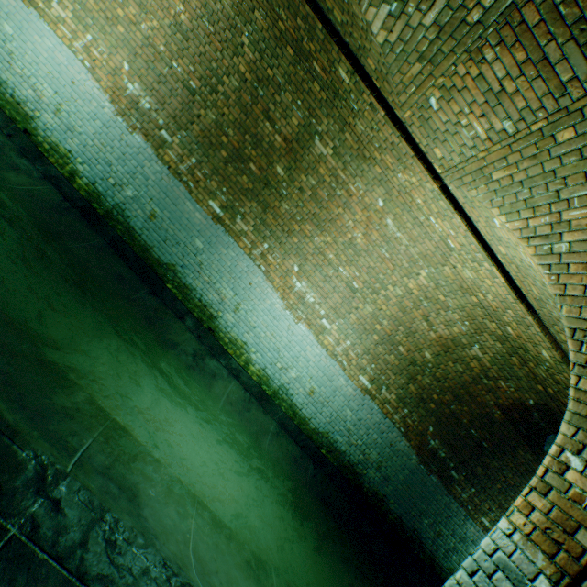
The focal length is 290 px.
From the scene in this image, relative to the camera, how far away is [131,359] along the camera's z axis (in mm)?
4348

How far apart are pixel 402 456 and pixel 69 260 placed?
7.92 metres

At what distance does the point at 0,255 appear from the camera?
359cm

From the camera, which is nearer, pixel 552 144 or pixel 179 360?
pixel 552 144

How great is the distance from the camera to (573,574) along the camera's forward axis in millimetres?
1663

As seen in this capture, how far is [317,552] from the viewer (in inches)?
188

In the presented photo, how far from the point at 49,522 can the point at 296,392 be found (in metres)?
5.27

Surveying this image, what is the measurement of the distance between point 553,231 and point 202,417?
16.8 feet

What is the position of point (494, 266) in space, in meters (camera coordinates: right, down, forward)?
(2.78, -0.37, 4.05)

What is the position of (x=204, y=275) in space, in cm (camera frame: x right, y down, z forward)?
(-186, -37, 609)

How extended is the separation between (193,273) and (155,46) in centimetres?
426

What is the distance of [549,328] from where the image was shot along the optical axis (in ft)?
13.7

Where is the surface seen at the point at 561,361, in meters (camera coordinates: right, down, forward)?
(3.95, 1.00, 4.32)

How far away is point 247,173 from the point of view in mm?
5910

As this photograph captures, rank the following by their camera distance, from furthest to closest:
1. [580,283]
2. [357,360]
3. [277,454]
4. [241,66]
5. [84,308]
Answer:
[357,360]
[277,454]
[241,66]
[84,308]
[580,283]

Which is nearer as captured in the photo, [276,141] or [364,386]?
[276,141]

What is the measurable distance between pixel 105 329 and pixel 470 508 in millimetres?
9191

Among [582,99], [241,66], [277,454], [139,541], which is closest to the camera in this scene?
[139,541]

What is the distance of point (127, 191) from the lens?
5.78 meters

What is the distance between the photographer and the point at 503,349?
17.9ft

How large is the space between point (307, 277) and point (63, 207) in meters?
4.74

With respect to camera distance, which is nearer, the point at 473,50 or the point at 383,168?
the point at 473,50

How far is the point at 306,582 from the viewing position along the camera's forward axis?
3.93 m
